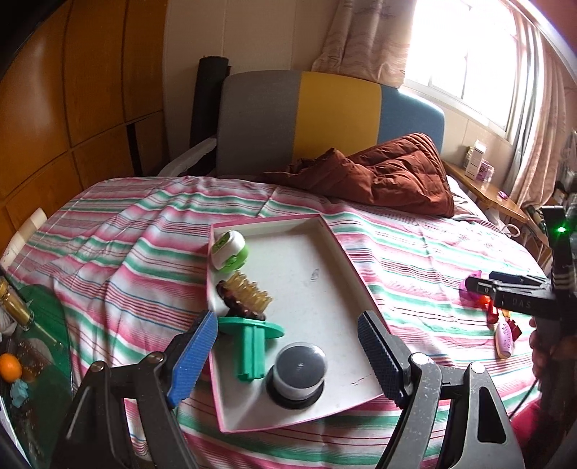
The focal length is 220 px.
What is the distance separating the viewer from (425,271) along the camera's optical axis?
1.121 feet

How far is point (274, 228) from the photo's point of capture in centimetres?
37.0

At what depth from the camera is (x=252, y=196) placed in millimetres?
470

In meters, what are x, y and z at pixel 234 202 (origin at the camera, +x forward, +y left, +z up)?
(0.442, 0.109, 0.103)

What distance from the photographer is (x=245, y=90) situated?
0.813 meters

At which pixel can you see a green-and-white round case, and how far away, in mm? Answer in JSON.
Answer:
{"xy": [229, 253], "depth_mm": 269}

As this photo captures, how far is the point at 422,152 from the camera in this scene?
565mm

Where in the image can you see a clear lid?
(298, 372)

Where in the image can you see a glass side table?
(32,361)

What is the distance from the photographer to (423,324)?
0.256 m

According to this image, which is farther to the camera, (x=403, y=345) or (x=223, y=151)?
(x=223, y=151)

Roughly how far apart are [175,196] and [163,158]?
100.4 centimetres

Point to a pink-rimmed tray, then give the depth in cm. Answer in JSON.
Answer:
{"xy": [361, 285], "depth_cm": 26.8}

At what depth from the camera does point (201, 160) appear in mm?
918

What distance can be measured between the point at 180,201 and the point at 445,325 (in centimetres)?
55.2

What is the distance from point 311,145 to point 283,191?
1.793 ft

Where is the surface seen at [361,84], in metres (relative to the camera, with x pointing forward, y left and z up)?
(0.751, -0.341, 0.764)

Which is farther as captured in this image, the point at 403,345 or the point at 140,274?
the point at 140,274

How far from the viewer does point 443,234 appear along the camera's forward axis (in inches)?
17.15

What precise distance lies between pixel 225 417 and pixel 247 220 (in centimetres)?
28.6

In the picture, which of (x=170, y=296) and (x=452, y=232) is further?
(x=452, y=232)
